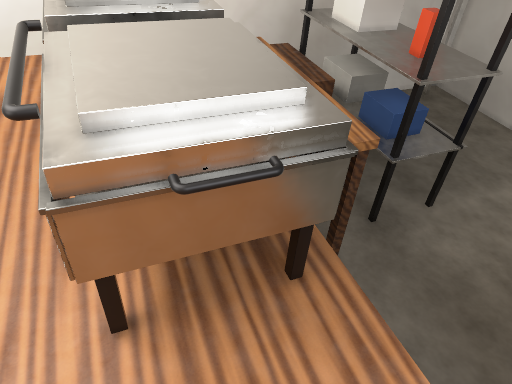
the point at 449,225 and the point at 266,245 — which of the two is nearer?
the point at 266,245

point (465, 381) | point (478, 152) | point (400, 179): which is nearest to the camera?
point (465, 381)

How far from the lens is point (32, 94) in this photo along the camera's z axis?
5.266ft

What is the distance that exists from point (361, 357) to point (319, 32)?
9.327ft

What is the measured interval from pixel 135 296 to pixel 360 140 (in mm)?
1093

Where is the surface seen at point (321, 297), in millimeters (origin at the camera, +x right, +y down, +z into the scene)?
(156, 251, 923)

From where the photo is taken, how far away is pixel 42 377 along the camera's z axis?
73.9 cm

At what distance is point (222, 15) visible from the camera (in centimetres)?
117.5

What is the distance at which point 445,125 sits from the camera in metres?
3.342

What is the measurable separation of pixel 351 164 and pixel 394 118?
57.1 centimetres

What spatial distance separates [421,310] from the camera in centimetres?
186.5

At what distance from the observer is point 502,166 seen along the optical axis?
9.513 feet

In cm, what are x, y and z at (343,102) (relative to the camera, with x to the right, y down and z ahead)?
(56.4, -57.7, 250.1)

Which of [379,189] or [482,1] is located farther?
[482,1]

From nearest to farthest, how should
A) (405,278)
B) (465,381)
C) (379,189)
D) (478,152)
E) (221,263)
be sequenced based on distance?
(221,263) → (465,381) → (405,278) → (379,189) → (478,152)

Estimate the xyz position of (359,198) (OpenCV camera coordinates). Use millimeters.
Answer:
(665, 42, 2493)

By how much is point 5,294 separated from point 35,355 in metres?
0.187

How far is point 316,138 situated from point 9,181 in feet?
3.243

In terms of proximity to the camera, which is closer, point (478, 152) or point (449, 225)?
point (449, 225)

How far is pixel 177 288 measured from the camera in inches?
36.04

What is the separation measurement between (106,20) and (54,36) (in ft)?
0.696

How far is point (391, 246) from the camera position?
2181mm

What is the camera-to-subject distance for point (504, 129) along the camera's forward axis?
3.358 metres
